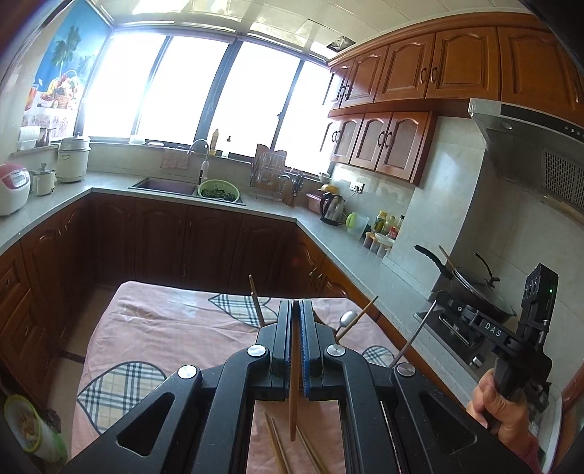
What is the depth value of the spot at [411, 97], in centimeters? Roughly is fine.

The camera is 98 cm from the spot at [411, 97].

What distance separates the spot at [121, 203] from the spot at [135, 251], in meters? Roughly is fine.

Around 0.38 m, point to point.

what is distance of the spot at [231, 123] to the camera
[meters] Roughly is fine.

2.18 m from the camera.

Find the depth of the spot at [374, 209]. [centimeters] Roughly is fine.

168 cm, roughly.

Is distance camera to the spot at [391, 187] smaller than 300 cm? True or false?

True

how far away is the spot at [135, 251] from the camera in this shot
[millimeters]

Somewhere near 1442 mm.

